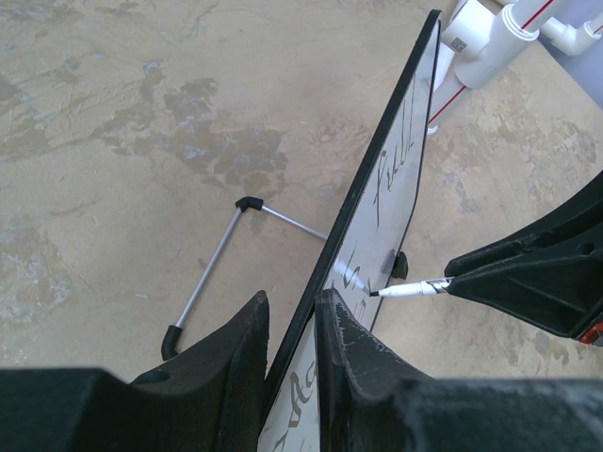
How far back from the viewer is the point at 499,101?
0.540 m

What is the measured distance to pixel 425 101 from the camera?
266 mm

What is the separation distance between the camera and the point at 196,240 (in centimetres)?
35.2

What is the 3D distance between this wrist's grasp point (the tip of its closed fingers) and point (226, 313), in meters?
0.205

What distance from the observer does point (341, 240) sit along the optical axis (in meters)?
0.159

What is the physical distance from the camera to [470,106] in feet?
1.701

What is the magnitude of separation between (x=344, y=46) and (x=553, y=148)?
12.51 inches

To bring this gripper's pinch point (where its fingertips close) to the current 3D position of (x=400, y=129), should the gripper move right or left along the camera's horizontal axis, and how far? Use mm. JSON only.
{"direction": "right", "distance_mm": 54}

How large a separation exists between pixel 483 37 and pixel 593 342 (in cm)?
22.8

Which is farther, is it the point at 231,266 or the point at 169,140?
the point at 169,140

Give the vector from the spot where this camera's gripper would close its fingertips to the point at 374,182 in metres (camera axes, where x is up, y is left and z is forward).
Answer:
(0.046, -0.035, 0.040)

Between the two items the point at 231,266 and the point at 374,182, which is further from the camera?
the point at 231,266

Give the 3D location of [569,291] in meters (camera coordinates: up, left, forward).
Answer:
(-0.039, -0.161, 0.233)

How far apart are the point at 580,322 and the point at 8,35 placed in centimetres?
50.8

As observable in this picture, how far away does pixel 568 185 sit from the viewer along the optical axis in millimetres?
520

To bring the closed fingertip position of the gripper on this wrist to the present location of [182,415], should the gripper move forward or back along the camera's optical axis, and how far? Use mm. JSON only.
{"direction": "back", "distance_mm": 102}

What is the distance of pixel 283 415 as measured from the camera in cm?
14.8

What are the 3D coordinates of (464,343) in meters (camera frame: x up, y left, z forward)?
(-0.116, -0.161, 0.391)

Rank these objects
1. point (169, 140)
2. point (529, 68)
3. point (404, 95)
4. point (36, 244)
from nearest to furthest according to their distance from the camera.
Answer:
1. point (404, 95)
2. point (36, 244)
3. point (169, 140)
4. point (529, 68)

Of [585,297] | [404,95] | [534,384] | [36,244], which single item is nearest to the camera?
[534,384]

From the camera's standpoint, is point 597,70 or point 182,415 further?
point 597,70

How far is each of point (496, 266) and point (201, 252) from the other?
0.231m

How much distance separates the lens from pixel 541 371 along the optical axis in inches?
15.94

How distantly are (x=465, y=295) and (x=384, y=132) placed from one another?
133 millimetres

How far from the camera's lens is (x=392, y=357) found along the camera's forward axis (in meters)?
0.083

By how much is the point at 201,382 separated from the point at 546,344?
462 millimetres

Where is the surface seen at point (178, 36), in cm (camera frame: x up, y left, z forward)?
(19.7, 12.7, 42.6)
